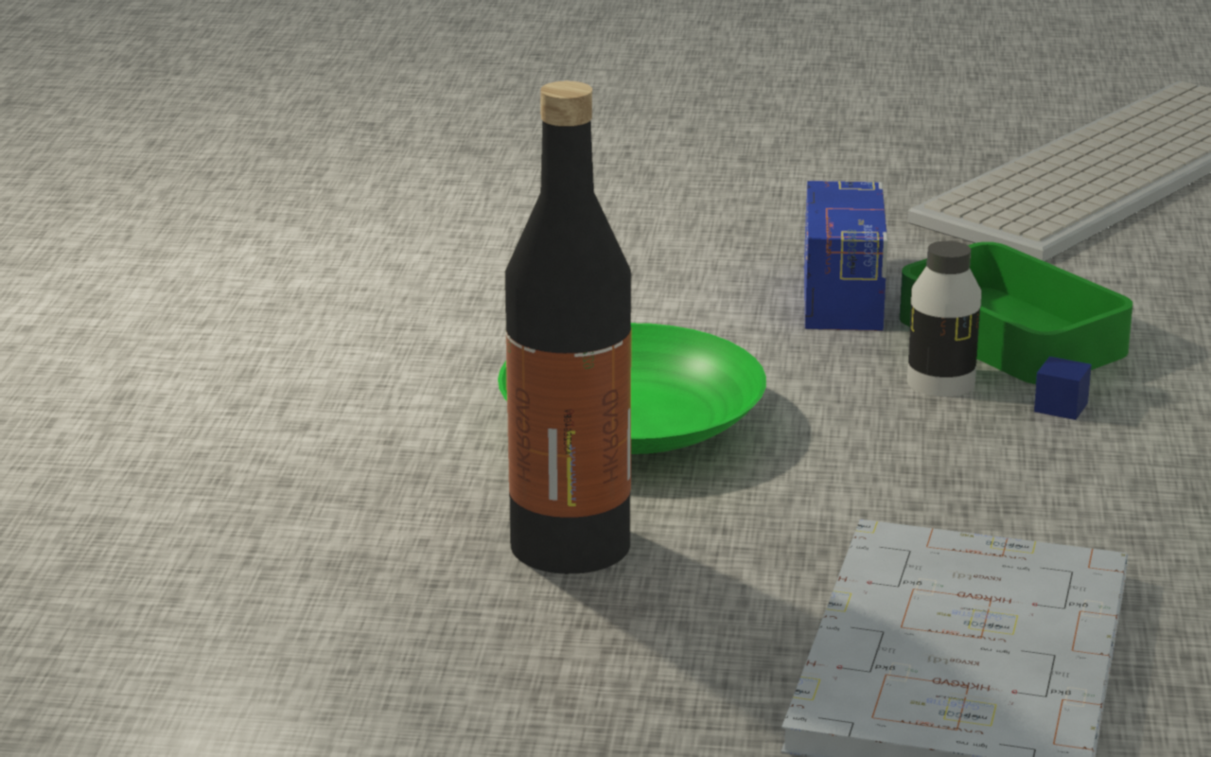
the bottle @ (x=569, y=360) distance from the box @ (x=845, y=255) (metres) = 0.4
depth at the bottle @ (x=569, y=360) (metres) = 1.5
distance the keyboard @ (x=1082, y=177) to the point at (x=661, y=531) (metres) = 0.7
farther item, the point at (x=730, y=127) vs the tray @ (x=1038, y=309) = point at (x=730, y=127)
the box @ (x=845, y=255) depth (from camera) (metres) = 1.9
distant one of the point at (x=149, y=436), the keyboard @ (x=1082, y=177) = keyboard @ (x=1082, y=177)
